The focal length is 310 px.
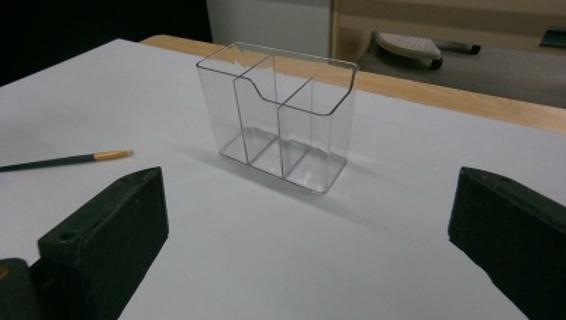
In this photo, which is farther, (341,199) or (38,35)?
(38,35)

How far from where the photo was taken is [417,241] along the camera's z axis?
234 millimetres

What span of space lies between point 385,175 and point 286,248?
0.395 ft

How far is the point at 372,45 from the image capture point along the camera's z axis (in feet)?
6.550

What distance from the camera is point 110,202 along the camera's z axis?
0.067 metres

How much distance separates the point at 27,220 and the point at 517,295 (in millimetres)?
347

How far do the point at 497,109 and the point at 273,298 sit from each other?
36.7 cm

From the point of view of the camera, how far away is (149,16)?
1384 millimetres

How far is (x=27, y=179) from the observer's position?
31.2 centimetres

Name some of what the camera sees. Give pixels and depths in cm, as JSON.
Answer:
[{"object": "organizer", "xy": [282, 117], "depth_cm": 24.1}]

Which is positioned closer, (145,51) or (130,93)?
(130,93)

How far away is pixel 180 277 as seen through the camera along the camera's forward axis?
0.223 m

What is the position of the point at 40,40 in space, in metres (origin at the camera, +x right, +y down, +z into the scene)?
(-0.839, -0.414, 1.039)

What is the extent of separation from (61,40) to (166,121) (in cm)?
105.1

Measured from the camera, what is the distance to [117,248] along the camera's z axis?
0.065 metres

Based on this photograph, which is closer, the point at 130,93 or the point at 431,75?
the point at 130,93

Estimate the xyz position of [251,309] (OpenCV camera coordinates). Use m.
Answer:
(-0.021, 0.099, 0.203)

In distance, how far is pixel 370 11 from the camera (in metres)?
1.327
